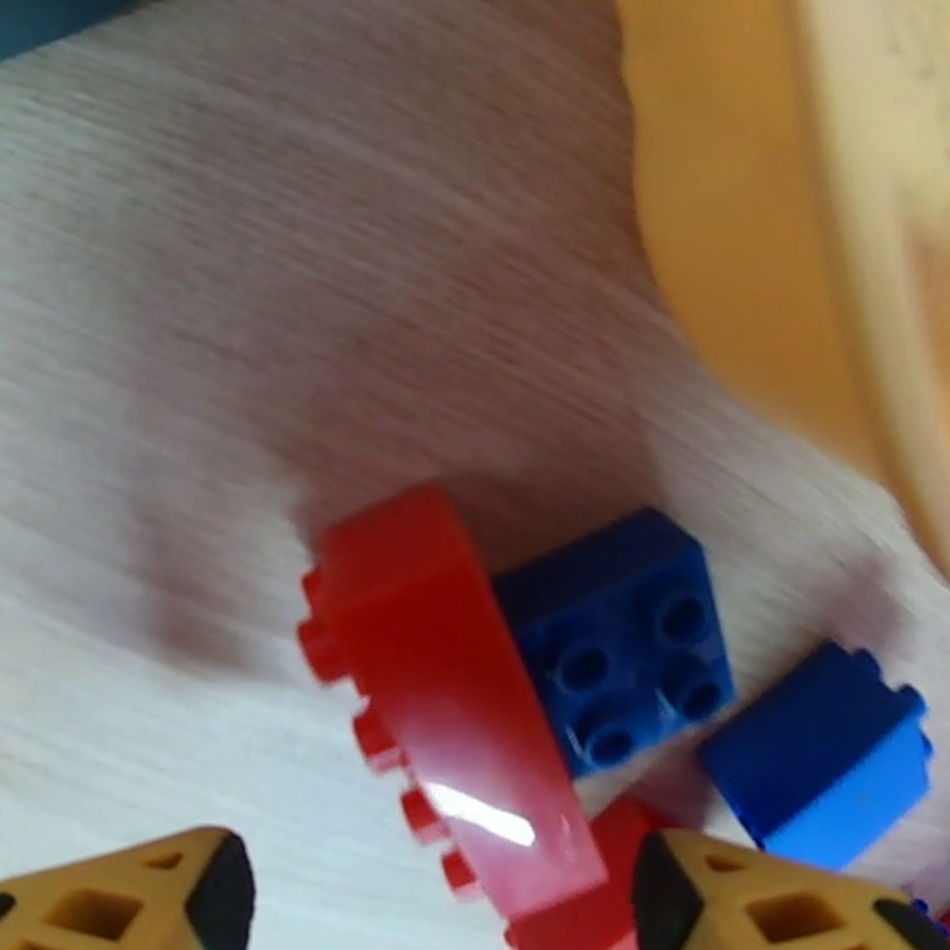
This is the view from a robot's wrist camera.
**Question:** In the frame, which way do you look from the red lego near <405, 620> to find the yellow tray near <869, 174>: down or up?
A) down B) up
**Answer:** B) up

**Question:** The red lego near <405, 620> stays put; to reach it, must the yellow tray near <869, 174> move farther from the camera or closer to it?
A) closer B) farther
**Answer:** B) farther

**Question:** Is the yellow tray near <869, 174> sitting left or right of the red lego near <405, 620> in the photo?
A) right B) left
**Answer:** A) right

